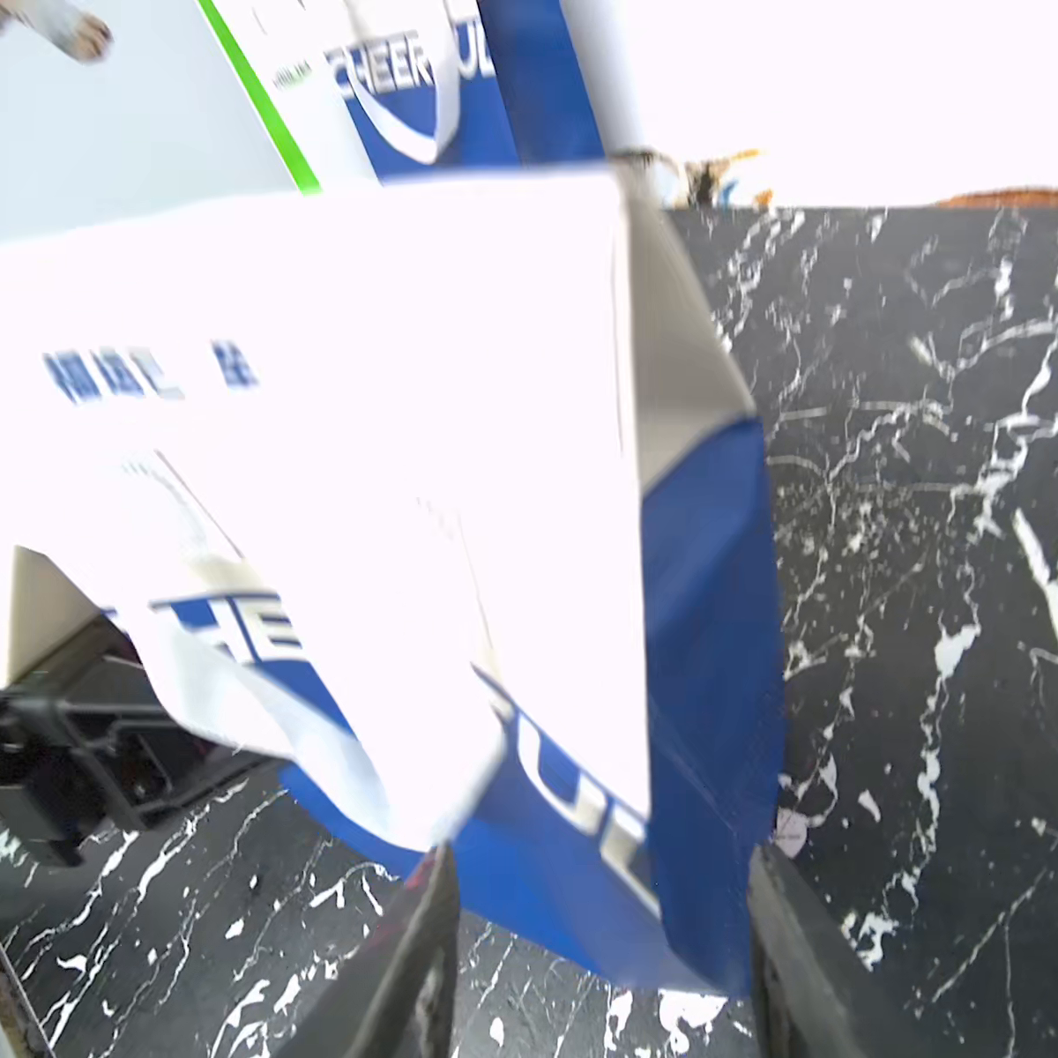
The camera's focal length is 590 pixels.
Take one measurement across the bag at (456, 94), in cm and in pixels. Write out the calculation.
Physical size ≈ 30.2 cm
Opposite edges: (249, 94), (586, 94)
Size in the image = 586 - 249 = 337 px
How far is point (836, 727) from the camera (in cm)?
26.8
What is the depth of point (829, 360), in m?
0.394
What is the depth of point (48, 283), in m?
0.096
